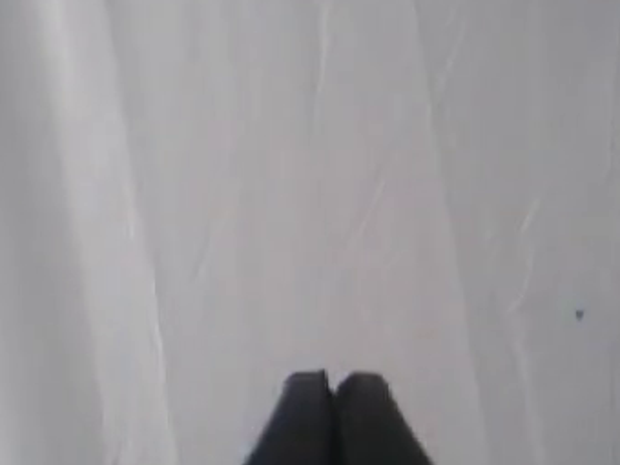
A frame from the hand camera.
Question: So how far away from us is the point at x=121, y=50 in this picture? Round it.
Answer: About 51 centimeters.

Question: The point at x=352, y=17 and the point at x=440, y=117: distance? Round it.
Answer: Just about 7 centimeters.

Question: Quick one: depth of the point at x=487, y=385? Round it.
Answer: I'd say 50 centimeters.

